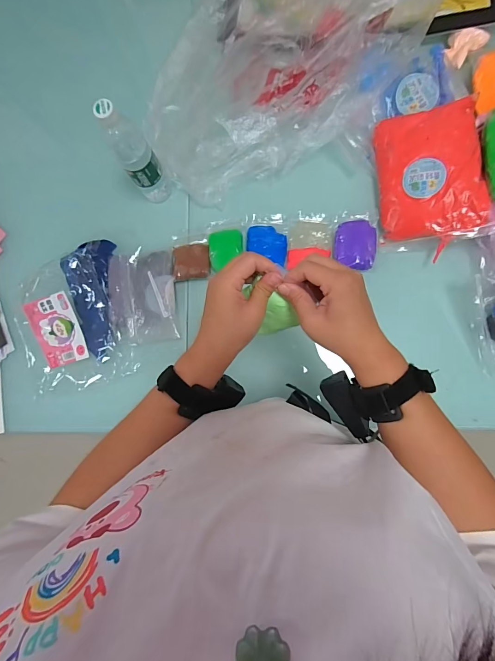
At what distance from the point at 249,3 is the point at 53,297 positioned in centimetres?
71.4

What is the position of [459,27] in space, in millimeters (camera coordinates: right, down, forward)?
(424, -603, 664)

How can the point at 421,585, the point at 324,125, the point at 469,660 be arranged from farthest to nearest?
the point at 324,125
the point at 421,585
the point at 469,660

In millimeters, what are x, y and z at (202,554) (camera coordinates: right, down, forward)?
(-23, 114, 170)

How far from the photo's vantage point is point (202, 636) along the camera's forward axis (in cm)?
14.8

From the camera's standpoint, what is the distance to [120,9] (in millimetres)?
1878

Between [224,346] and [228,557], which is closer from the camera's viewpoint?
[228,557]

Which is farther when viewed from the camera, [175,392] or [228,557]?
[175,392]

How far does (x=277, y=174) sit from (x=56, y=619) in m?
0.71

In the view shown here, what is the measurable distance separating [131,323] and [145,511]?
522 mm

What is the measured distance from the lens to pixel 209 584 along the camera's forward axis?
16.1 centimetres

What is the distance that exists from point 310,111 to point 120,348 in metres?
0.59

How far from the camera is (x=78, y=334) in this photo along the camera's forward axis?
66.3 cm

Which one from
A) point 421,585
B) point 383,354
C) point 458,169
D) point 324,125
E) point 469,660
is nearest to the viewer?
point 469,660

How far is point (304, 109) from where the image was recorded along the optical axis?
0.63 metres

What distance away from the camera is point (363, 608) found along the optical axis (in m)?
0.15

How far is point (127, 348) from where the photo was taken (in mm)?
667

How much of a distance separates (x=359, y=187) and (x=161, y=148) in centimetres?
42.1

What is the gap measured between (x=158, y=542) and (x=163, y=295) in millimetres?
530

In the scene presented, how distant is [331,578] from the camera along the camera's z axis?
0.16 metres

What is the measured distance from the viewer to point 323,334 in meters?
0.33

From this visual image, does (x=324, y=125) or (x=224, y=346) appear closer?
(x=224, y=346)

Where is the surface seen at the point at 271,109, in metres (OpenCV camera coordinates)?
(0.046, -0.422, 0.636)
